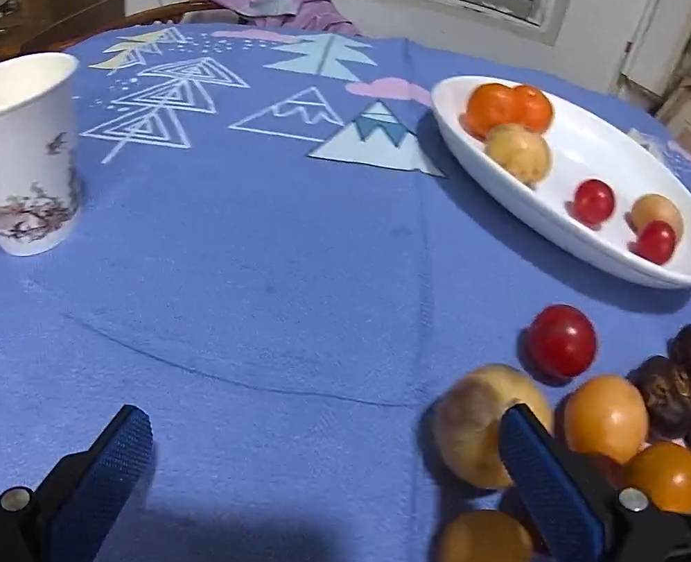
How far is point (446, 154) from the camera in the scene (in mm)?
288

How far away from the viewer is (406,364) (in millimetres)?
164

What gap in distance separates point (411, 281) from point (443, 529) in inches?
4.36

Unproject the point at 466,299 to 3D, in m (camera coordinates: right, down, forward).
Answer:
(0.057, 0.008, 0.194)

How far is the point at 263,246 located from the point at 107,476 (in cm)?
13.3

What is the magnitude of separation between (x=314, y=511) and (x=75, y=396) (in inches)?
3.70

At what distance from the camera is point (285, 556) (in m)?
0.108

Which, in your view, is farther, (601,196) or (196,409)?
(601,196)

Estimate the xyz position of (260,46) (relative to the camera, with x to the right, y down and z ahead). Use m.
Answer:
(-0.084, -0.240, 0.384)

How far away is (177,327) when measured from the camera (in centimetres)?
15.8

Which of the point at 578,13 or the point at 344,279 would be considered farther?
the point at 578,13

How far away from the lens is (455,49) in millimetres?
1182

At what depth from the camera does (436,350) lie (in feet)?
0.563

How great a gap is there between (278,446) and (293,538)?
3.2 cm

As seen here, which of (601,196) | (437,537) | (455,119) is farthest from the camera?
(455,119)

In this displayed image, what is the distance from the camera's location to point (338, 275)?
0.627 feet

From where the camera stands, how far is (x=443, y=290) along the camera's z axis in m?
0.196

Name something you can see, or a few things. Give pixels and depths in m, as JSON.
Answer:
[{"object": "blue-clothed table", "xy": [260, 278], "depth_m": 0.183}, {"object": "paper cup", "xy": [11, 154], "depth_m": 0.127}, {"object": "white dish", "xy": [595, 244], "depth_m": 0.189}, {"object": "big tan fruit", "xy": [477, 424], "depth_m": 0.119}]
